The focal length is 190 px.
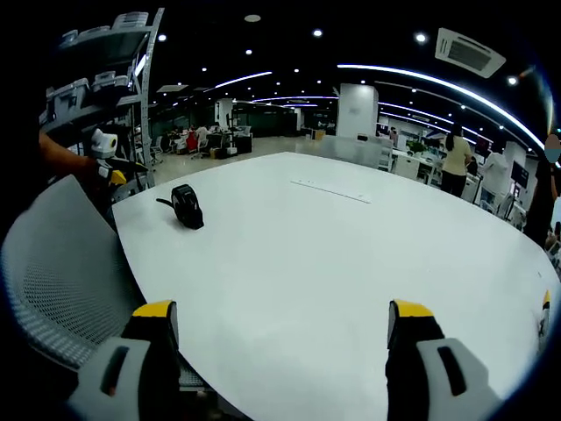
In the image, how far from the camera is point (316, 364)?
0.508 feet

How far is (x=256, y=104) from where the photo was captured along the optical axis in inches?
226.41

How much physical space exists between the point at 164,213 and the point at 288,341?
1.498ft

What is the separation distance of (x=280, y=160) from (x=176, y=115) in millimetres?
6638

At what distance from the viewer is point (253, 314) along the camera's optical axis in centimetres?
21.5

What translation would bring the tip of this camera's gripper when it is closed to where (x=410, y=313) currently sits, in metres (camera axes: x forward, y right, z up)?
(-0.066, 0.053, 0.019)

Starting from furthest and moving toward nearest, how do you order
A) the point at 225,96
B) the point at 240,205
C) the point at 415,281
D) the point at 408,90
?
1. the point at 225,96
2. the point at 408,90
3. the point at 240,205
4. the point at 415,281

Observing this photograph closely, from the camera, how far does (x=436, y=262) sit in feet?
0.962

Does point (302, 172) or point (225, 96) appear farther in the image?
point (225, 96)

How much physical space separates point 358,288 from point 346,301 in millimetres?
35

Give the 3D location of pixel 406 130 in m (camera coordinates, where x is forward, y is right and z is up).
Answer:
(5.236, 4.563, 3.229)

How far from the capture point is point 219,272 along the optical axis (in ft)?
0.910

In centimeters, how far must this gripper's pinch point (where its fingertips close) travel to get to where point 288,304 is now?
12.1

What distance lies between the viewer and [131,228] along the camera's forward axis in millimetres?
365

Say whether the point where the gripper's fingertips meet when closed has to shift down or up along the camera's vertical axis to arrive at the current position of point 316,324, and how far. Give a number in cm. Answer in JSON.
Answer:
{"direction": "down", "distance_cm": 7.4}

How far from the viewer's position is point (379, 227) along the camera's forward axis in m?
0.419

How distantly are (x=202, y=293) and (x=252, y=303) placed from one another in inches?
3.05

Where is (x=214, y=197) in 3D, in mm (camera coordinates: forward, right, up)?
(538, -212, 59)

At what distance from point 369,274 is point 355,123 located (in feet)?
21.854

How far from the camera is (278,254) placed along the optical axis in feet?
1.065

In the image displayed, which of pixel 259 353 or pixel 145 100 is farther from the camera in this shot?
pixel 145 100

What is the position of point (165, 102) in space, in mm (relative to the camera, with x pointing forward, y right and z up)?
(4759, -4308, 4183)

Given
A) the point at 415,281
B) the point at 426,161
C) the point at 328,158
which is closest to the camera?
the point at 415,281

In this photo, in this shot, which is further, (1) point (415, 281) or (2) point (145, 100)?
(2) point (145, 100)

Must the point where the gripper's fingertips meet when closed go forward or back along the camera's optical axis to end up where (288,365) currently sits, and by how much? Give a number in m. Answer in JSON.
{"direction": "forward", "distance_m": 0.029}

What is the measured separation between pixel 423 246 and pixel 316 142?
603.9 cm

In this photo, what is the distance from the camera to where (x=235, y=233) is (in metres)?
0.377
